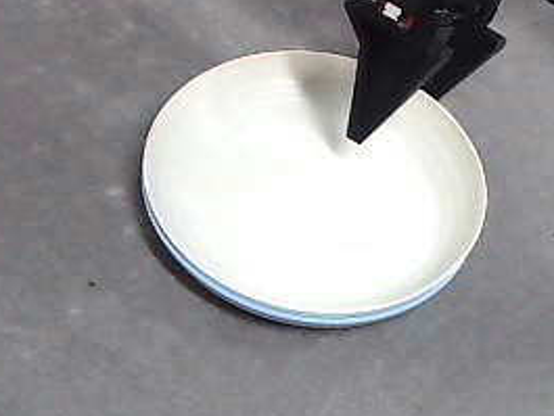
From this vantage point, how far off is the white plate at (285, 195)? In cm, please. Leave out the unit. 56.9
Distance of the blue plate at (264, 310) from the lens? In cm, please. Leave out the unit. 50.8
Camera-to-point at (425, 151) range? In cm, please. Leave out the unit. 60.2
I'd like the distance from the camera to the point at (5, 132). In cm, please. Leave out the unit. 58.9
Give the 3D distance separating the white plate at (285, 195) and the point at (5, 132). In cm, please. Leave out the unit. 17.3
